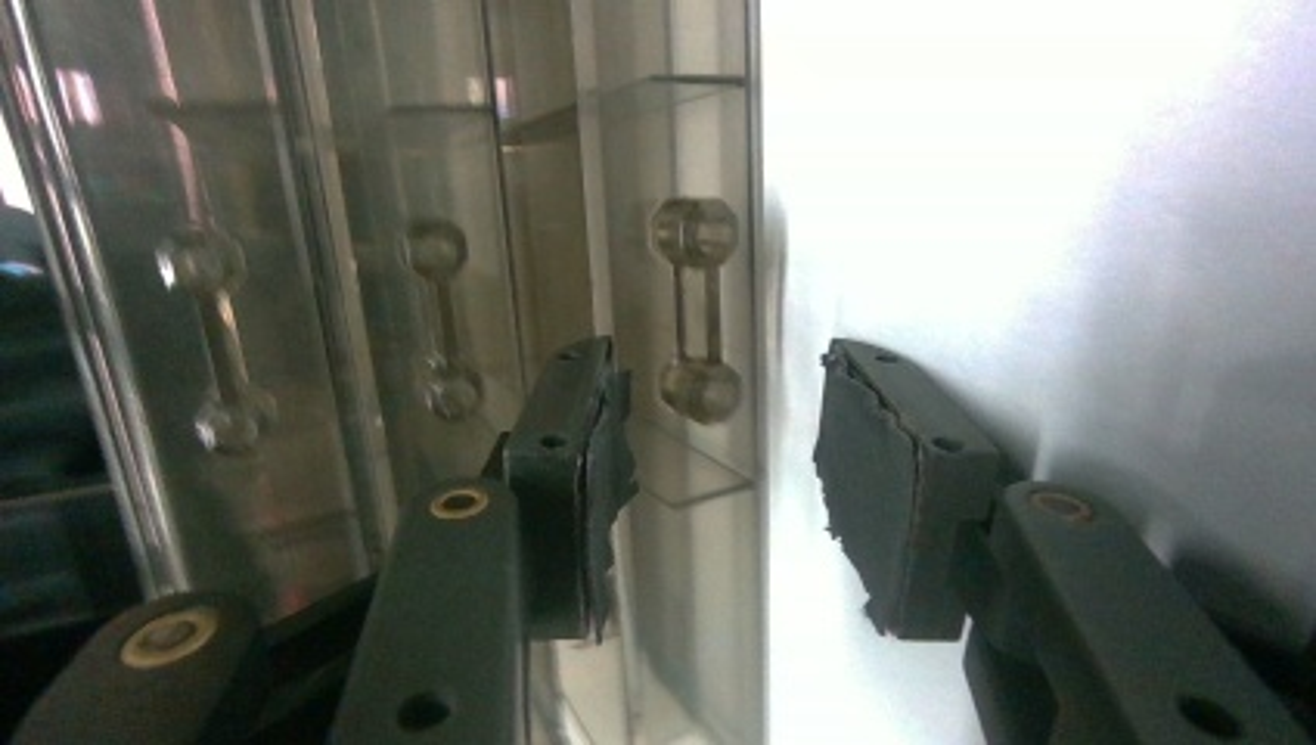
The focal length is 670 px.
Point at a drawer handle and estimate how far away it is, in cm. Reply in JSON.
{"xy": [436, 252], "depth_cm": 11.7}
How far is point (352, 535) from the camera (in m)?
0.125
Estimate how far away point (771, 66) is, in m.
0.104
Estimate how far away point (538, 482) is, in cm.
7.0
